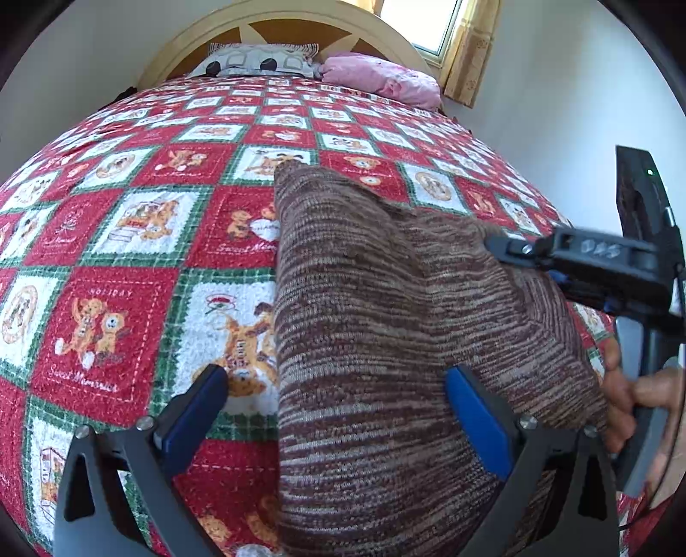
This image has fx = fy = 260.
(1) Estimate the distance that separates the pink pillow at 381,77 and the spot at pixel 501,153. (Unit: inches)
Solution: 49.9
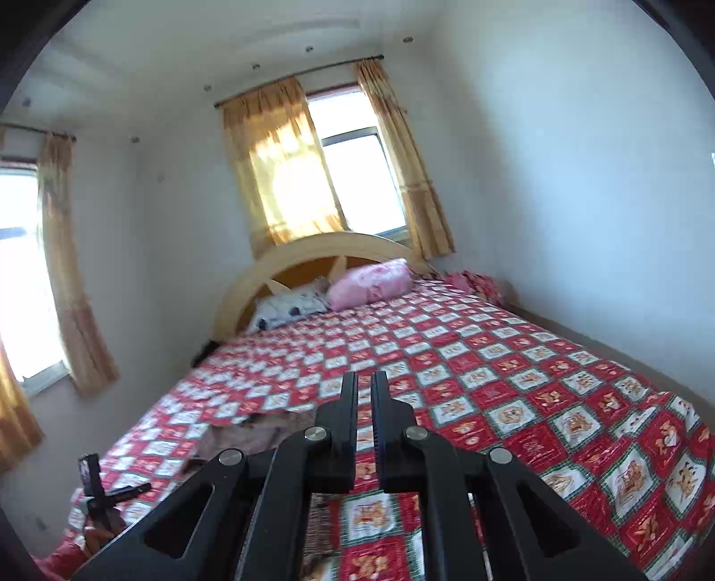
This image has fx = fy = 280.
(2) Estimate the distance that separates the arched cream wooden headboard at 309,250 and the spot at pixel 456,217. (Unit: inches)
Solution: 47.3
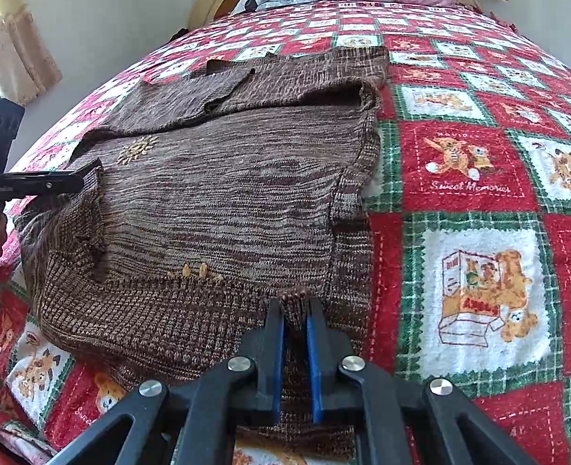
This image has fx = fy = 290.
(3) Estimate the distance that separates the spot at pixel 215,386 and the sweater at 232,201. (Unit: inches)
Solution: 4.6
